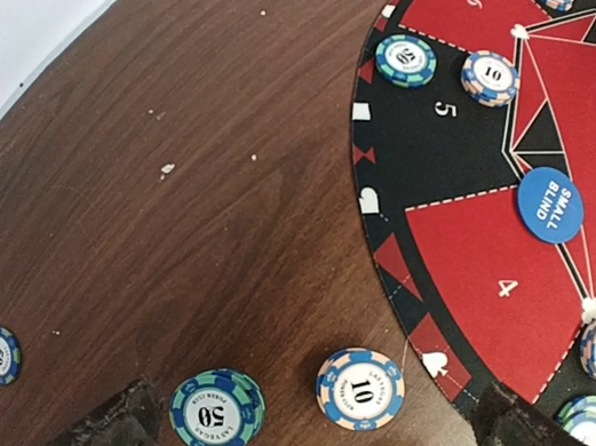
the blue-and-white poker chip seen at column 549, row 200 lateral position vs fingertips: Right by 14 cm.
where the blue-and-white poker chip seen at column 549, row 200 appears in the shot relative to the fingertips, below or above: Above.
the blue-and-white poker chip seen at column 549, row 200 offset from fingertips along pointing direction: 13 cm.
